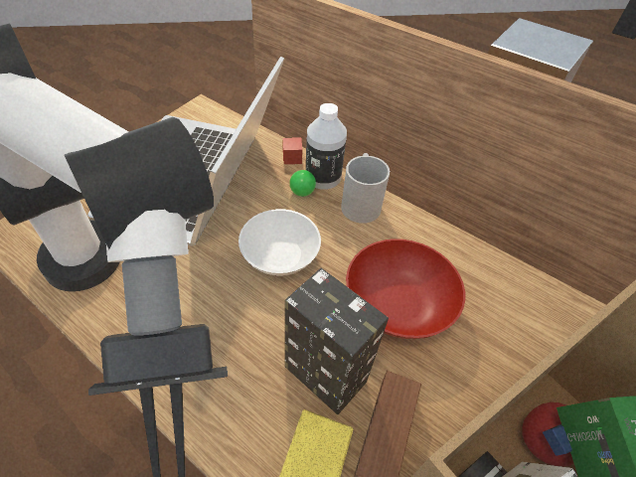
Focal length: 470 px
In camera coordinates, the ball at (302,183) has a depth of 81.9 centimetres.
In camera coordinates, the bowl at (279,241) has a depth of 77.9 centimetres.
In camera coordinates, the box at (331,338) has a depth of 48.3 centimetres.
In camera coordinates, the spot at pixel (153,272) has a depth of 40.1 centimetres.
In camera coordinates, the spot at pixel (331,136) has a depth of 78.4 centimetres.
